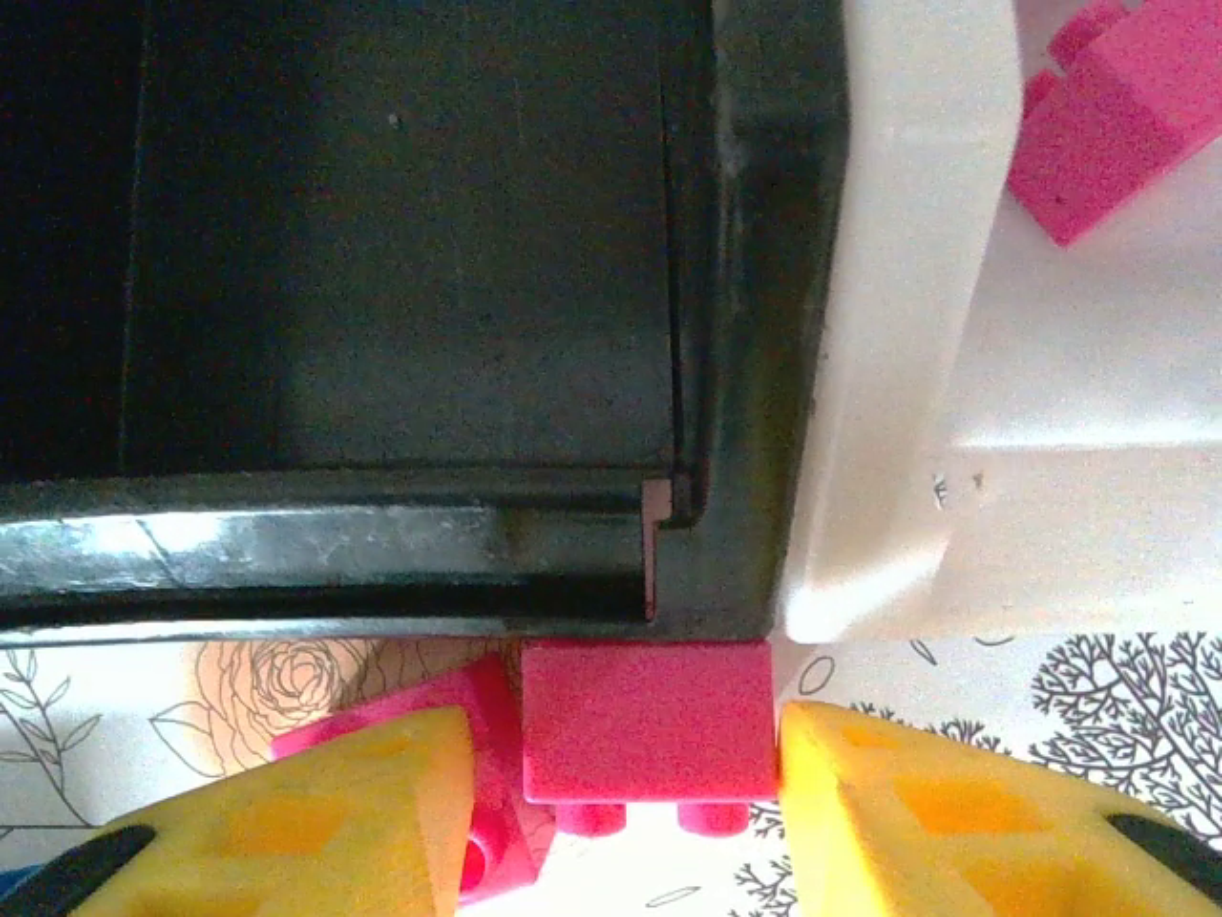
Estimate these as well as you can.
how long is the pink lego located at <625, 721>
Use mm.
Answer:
32 mm
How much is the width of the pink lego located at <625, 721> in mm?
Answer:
19 mm
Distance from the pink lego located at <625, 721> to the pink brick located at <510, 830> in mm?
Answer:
25 mm
